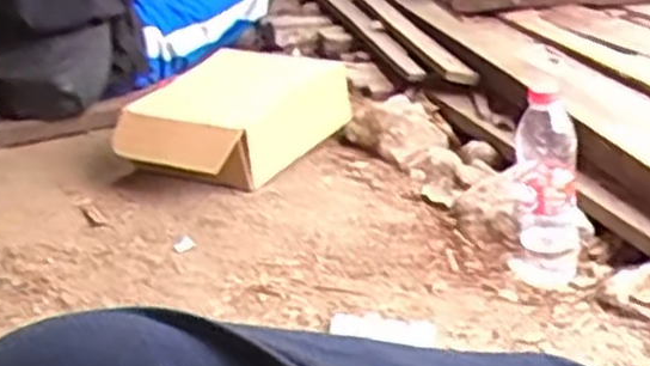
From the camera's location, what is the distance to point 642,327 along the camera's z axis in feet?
3.016

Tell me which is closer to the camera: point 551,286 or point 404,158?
point 551,286

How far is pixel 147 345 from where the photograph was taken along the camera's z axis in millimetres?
293

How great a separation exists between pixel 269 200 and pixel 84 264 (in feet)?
0.939

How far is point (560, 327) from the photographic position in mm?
941

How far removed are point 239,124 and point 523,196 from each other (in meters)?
0.429

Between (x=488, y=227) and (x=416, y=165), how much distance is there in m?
0.241

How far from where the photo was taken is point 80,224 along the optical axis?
1.271 m

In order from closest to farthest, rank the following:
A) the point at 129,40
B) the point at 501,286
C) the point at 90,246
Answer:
the point at 501,286 → the point at 90,246 → the point at 129,40

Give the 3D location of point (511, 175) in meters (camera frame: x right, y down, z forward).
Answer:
(0.240, -0.010, 1.155)

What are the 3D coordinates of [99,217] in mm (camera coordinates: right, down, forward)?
(-322, 49, 1275)

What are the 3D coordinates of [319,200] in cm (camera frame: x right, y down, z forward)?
(-0.8, 2.5, 130.4)

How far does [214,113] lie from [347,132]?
24.8cm

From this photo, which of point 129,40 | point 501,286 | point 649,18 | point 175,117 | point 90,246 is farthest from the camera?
point 649,18

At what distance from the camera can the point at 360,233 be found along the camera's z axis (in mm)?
1179

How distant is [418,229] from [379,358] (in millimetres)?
863

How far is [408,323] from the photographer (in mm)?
948

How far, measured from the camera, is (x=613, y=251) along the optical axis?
107.7cm

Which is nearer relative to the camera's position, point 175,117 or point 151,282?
point 151,282

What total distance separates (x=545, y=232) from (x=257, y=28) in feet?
3.567

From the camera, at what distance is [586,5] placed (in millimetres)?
1956

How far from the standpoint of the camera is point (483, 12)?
1927 mm

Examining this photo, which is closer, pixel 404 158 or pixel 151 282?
pixel 151 282
